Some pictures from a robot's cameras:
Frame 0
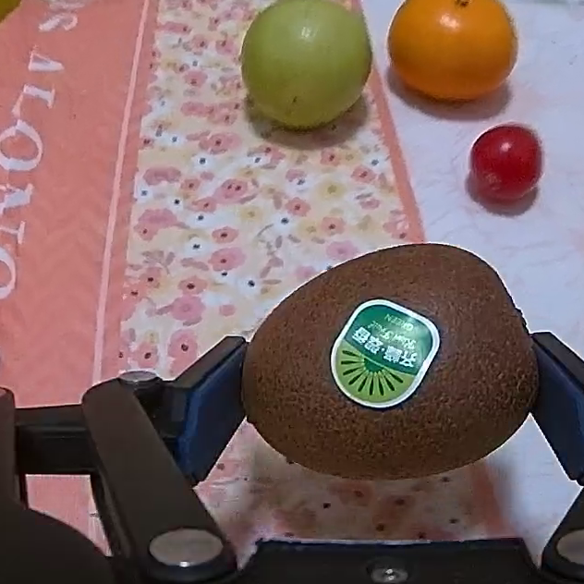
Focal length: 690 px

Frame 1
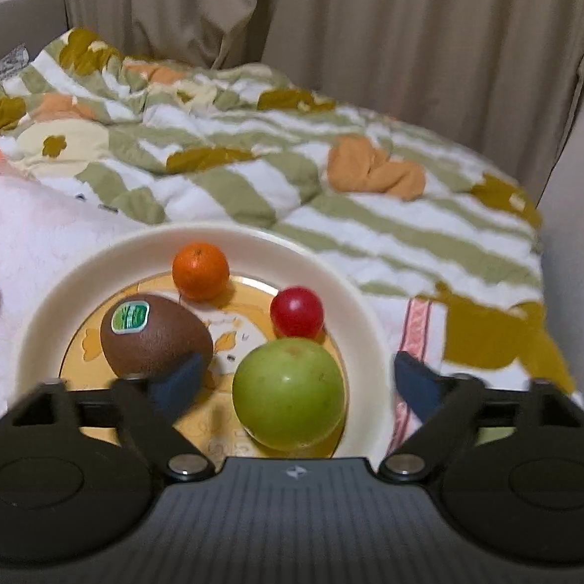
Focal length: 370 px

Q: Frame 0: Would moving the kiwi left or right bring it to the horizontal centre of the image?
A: left
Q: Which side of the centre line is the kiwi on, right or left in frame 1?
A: left
